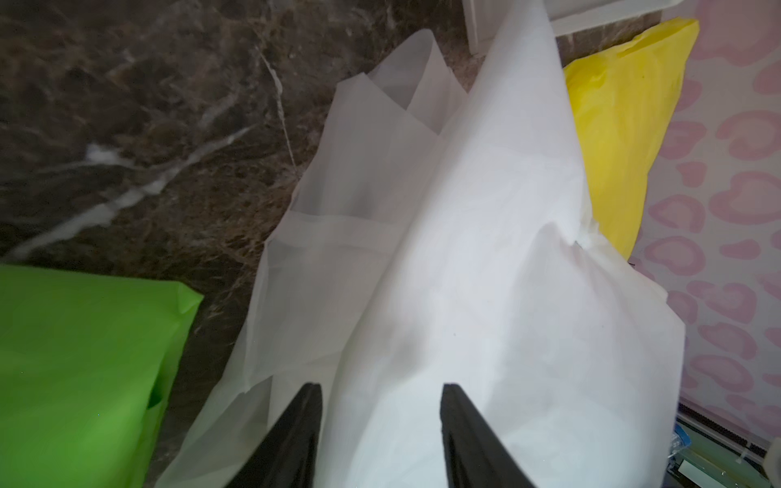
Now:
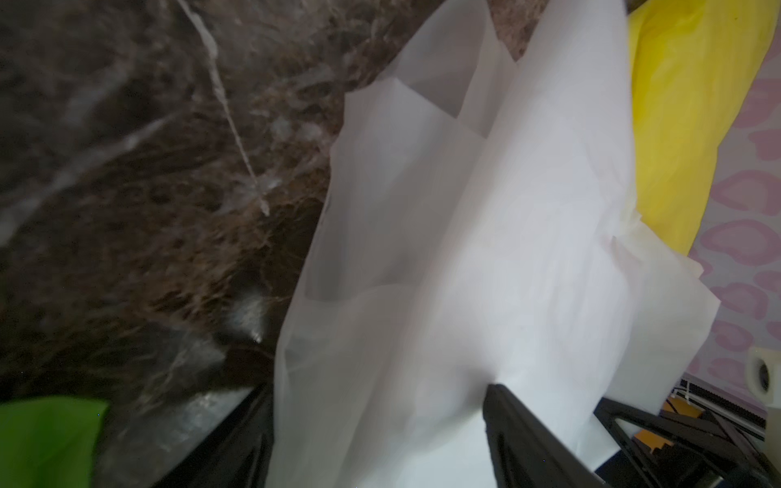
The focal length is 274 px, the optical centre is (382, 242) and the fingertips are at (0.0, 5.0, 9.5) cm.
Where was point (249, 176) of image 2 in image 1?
[292, 165]
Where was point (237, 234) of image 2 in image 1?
[281, 202]
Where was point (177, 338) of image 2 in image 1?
[237, 268]
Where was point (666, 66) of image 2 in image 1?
[585, 109]
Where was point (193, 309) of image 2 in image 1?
[249, 249]
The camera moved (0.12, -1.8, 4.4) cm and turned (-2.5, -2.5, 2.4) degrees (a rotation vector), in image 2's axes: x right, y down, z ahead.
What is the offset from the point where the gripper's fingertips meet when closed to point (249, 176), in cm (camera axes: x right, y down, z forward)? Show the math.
Match in image 1: (292, 165)
Lens distortion: small
With the camera's turn undone = (292, 165) rotated by (2.5, 2.5, -2.4) degrees = (301, 157)
Disparity in x = 301 - 249 = 52 px
Pixels from centre = 301 - 382 = -81 px
Depth = (focal length · move right - pixels from centre · move ahead) / disparity = (274 · 0.12 - (-81) · 4.4) / 52 = (32.88 - (-356.4)) / 52 = 389.28 / 52 = 7.5 cm
Right of the camera = (x - centre x) · depth / focal length = (249 - 382) · 7.5 / 274 = -3.6 cm
Down from the camera = (y - centre y) · depth / focal length = (176 - 242) · 7.5 / 274 = -1.8 cm
From the fingertips = (right, down, depth) - fingertips = (-3.6, -1.8, 7.5) - (0.0, 5.0, 9.5) = (-3.6, -6.8, -2.0) cm
Between the fingers? no
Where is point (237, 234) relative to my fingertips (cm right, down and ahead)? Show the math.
Match in image 1: (281, 202)
Lens distortion: small
With the camera's turn undone = (281, 202) rotated by (2.5, 2.5, -2.4) degrees = (292, 194)
Disparity in x = 292 - 237 = 55 px
Pixels from centre = 292 - 382 = -90 px
Depth = (focal length · move right - pixels from centre · move ahead) / disparity = (274 · 0.12 - (-90) · 4.4) / 55 = (32.88 - (-396)) / 55 = 428.88 / 55 = 7.8 cm
Right of the camera = (x - centre x) · depth / focal length = (237 - 382) · 7.8 / 274 = -4.1 cm
Down from the camera = (y - centre y) · depth / focal length = (234 - 242) · 7.8 / 274 = -0.2 cm
From the fingertips = (right, down, depth) - fingertips = (-4.1, -0.2, 7.8) - (0.0, 5.0, 9.5) = (-4.1, -5.2, -1.7) cm
Between the fingers? no
